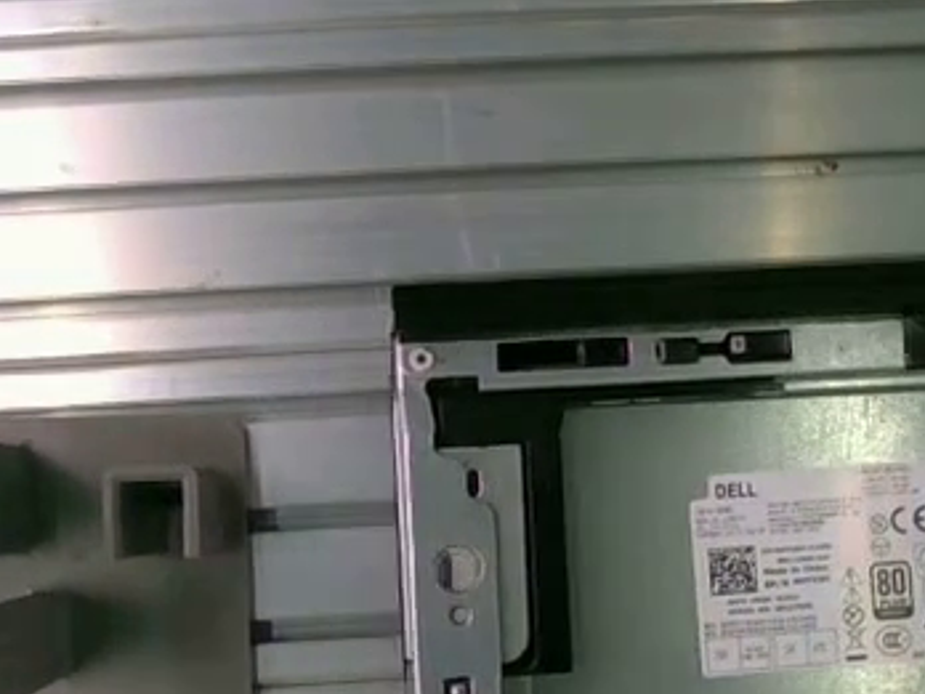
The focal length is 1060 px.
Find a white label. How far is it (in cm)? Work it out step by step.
Position in the image: (867, 565)
Edge pixels: (866, 467), (880, 663)
Apparent size = sqrt((880 - 866)^2 + (663 - 467)^2) = 196 px
Actual size: about 4.2 cm
Distance = focal length * actual size / apparent size = 1060 * 4.2 / 196 = 22.7 cm
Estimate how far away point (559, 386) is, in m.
0.21
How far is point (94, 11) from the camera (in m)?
0.38
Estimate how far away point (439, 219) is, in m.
0.38
